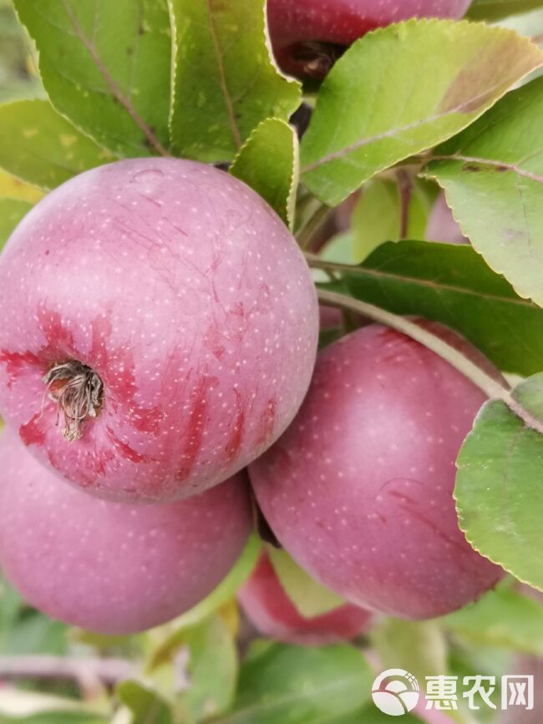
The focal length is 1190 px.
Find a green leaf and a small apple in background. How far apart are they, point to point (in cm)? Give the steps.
Green leaf: pixel (406, 97), depth ≈ 27.0 cm
Small apple in background: pixel (379, 475), depth ≈ 27.8 cm
Gap across the image ≈ 8.7 cm
Depth gap = 27.8 - 27.0 = 0.8 cm
Straight-line distance = √(gap across the image² + depth gap²) = √(8.7² + 0.8²) = 8.7 cm
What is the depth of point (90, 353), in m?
0.241
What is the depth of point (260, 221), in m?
0.259
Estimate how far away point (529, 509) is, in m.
0.252
